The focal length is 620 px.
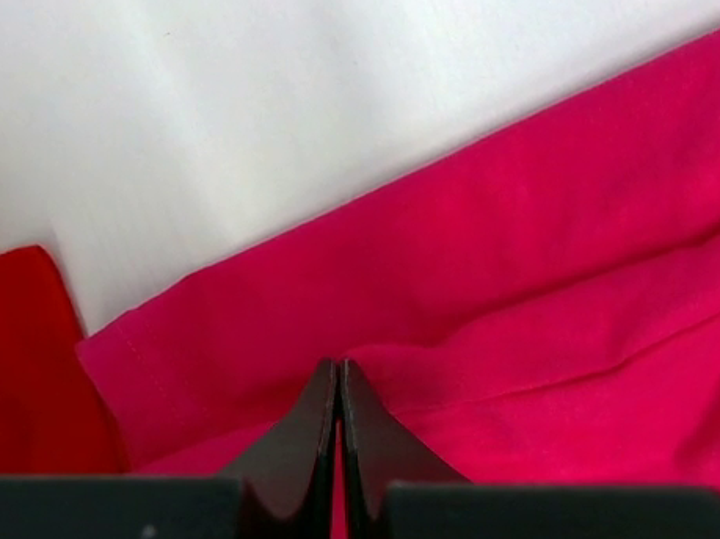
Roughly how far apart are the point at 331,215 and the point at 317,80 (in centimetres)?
3.7

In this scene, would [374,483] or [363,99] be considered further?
[363,99]

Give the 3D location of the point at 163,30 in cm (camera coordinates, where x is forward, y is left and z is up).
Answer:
(17.5, 5.5, 6.7)

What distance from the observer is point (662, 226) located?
6.14 inches

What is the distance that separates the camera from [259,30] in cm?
17.2

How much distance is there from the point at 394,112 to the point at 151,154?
2.80 inches

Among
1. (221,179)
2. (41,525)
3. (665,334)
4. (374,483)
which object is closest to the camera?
(41,525)

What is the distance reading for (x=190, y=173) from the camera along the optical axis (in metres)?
0.178

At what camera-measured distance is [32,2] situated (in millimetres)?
179

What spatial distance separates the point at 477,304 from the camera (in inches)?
6.47

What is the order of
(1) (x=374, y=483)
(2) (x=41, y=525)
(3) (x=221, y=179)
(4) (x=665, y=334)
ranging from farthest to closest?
(3) (x=221, y=179) > (4) (x=665, y=334) > (1) (x=374, y=483) > (2) (x=41, y=525)

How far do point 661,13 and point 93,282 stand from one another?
17.4 cm

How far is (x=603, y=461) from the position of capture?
166 mm

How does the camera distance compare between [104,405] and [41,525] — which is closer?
[41,525]

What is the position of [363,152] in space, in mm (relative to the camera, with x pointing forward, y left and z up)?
(172, -1, 32)

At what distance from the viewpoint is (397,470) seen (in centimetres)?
8.2

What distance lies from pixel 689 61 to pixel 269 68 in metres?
0.107

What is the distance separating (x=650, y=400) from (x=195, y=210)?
0.136 m

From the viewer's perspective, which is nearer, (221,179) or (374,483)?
(374,483)

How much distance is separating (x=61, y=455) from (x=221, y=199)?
9.2 centimetres

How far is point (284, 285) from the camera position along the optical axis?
0.563ft

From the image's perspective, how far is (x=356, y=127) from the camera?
0.171 m

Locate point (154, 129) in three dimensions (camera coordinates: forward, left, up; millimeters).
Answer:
(178, 59, 40)
